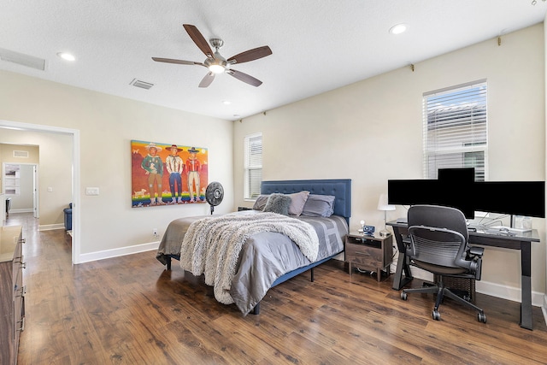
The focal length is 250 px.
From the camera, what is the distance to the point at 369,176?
354 centimetres

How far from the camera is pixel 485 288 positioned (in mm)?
2646

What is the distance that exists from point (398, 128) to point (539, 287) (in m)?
2.14

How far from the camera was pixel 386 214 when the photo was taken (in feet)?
11.1

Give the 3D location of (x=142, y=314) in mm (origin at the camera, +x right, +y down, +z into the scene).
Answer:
(-1211, 1214, 2285)

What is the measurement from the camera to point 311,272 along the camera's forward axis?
307cm

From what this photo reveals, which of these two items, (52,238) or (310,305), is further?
(52,238)

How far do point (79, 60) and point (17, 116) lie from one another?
1309 mm

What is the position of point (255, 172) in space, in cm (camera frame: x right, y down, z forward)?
(-39, -23, 549)

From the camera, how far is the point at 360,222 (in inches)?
144

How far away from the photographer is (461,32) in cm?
247

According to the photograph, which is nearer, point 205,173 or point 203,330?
point 203,330

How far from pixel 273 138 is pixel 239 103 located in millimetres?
954

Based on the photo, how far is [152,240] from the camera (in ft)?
15.0

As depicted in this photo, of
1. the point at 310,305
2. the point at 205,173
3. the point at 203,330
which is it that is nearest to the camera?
the point at 203,330

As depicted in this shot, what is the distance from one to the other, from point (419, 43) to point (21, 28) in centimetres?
395

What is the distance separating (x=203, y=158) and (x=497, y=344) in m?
4.93

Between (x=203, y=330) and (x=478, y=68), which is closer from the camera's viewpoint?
(x=203, y=330)

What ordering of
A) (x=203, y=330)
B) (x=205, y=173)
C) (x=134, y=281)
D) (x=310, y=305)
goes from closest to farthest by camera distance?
(x=203, y=330) → (x=310, y=305) → (x=134, y=281) → (x=205, y=173)

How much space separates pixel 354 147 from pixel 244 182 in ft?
9.01

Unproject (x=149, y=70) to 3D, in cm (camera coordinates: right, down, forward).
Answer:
(-162, -146, 323)

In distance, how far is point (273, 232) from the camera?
254 cm

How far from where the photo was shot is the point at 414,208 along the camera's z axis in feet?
7.64
